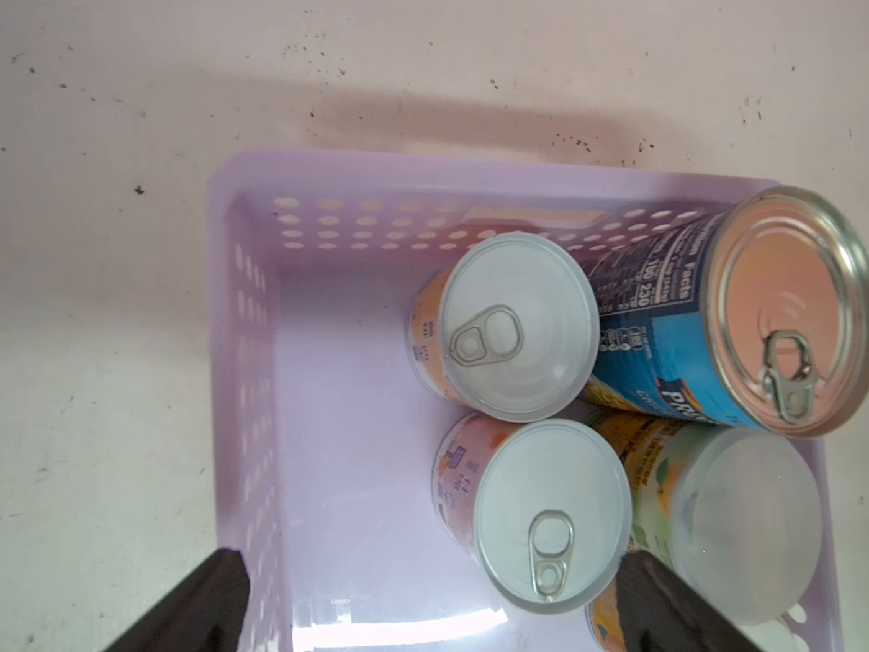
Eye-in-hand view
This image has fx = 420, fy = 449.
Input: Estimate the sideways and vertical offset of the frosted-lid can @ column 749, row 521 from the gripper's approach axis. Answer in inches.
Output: right 5.2; down 2.0
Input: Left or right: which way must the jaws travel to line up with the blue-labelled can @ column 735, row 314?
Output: right
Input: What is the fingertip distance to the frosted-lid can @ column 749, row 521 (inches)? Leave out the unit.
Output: 6.0
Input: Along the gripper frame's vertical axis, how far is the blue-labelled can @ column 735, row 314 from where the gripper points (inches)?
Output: up 1.2
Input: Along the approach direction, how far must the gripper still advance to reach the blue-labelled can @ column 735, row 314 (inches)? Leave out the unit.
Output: 2.8
